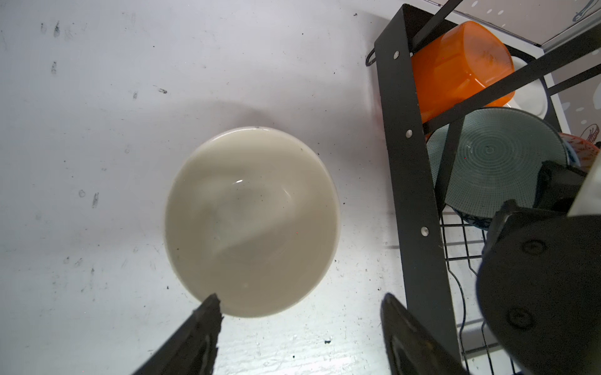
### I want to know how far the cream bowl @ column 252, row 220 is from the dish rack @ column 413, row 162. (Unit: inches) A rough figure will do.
Looks like 7in.

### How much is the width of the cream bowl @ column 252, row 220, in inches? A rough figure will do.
That'd be about 4in.

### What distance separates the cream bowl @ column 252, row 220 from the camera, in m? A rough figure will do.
It's 0.20m away.

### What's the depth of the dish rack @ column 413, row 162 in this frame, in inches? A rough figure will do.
It's 9in away.

